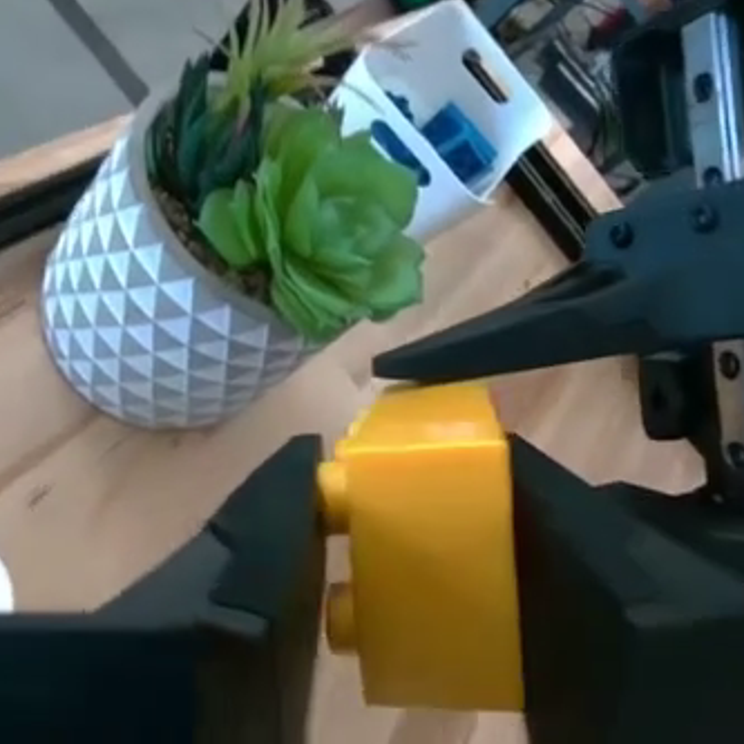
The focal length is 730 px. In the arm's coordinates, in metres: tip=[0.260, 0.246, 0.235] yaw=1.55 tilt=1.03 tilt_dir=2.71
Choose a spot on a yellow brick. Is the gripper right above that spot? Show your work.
Yellow brick: at (430, 541)
Where the gripper would land: (16, 675)
Offset right in the image ~ -0.009 m, ignoring height (the point only appears right of the landing spot because of the viewpoint)
Offset up in the image ~ -0.016 m, ignoring height (the point only appears above the landing spot because of the viewpoint)
Image right, in the arm's axes = (cos(yaw), sin(yaw)) = (cos(1.55), sin(1.55)) = (0.021, 1.000)
Image up, in the arm's axes = (-sin(yaw), cos(yaw)) = (-1.000, 0.021)
Move = offset right * image right + offset up * image up = -0.009 * (0.021, 1.000) + (-0.016) * (-1.000, 0.021) = (0.016, -0.009) m
Goal = tip + move = (0.260, 0.246) + (0.016, -0.009) = (0.276, 0.237) m
Length of the move = sqrt(0.016**2 + (-0.009)**2) = 0.018 m
Lined up (within 0.02 m)? 0.018 < 0.02, so yes
